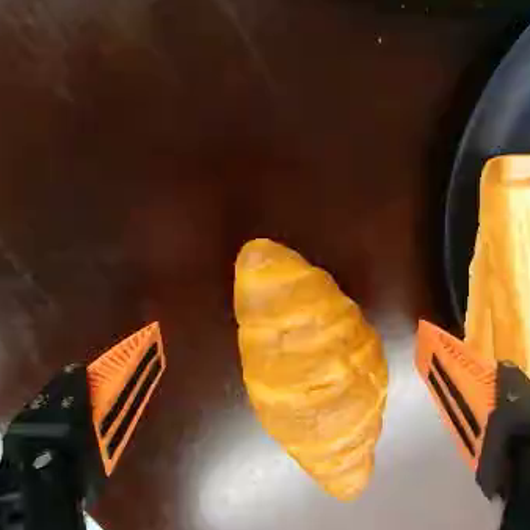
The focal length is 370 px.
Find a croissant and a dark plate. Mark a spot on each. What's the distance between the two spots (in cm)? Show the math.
Croissant: pixel (311, 369), depth ≈ 15.8 cm
Dark plate: pixel (524, 91), depth ≈ 17.7 cm
Difference across the image ≈ 16.3 cm
Depth difference = 17.7 − 15.8 = 1.9 cm
Distance = √(difference across the image² + depth difference²) = √(16.3² + 1.9²) = 16.4 cm
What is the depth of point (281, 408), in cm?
16.2
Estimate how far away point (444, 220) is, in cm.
18.1
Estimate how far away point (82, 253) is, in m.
0.18
